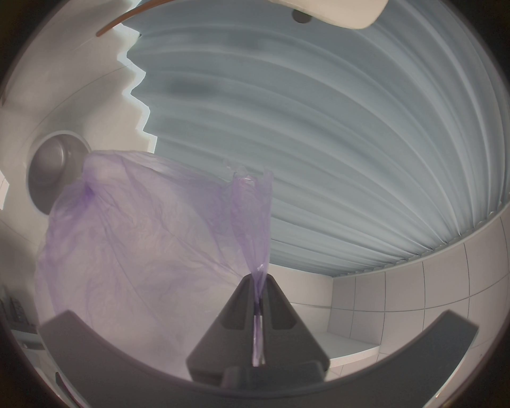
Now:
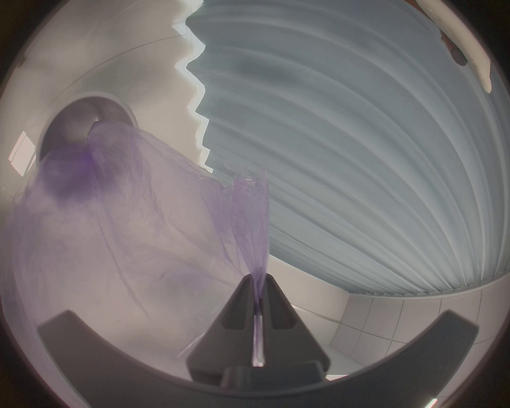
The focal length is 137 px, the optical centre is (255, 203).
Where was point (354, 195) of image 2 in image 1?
[290, 179]
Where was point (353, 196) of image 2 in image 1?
[290, 181]
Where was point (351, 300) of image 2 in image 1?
[336, 284]
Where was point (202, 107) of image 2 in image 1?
[149, 126]
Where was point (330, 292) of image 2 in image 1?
[313, 280]
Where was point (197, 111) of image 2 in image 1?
[145, 130]
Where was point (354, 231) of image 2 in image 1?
[308, 215]
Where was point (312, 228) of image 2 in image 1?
[271, 220]
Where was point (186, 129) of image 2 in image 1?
[138, 148]
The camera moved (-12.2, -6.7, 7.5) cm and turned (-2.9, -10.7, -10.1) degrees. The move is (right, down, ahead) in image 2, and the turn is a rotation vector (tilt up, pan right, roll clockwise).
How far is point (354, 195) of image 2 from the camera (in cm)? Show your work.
In image 1: (290, 179)
Lens distortion: too large to triangulate
Depth by eye ≈ 50.8 cm
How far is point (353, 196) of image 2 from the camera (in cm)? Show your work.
In image 1: (290, 181)
Lens distortion: too large to triangulate
Depth by eye ≈ 51.7 cm
